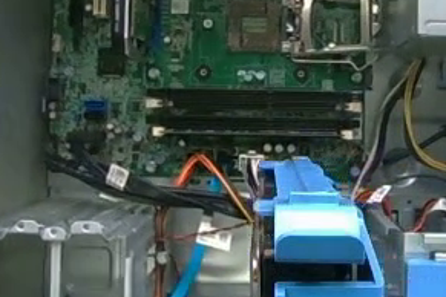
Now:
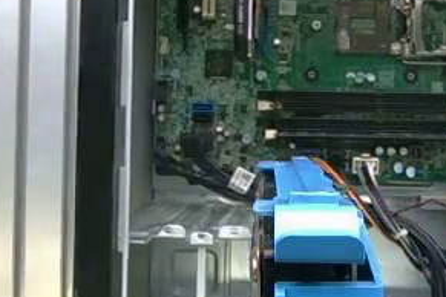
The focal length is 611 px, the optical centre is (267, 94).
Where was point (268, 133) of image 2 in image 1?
[156, 131]
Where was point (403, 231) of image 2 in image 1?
hidden
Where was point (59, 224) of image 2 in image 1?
out of view
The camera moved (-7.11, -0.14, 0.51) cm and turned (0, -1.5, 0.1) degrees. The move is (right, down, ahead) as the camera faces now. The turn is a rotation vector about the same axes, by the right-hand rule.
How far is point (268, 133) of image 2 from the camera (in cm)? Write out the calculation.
Same point in image 1: (156, 131)
Lens distortion: small
Corrected for the turn = (156, 131) rotated by (0, 1.5, -0.1) degrees = (173, 131)
Shift in x = 173 - 268 = -95 px
Pixels from centre = 173 - 267 = -94 px
Depth = (focal length · move right - pixels from centre · move ahead) / shift = (611 · (-7.11) - (-94) · 0.51) / (-95) = (-4344.21 - (-47.94)) / (-95) = -4296.27 / (-95) = 45.2 cm
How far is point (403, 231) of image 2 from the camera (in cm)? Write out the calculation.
Same point in image 1: hidden, so can't triangulate
Estimated depth ≈ 40.4 cm
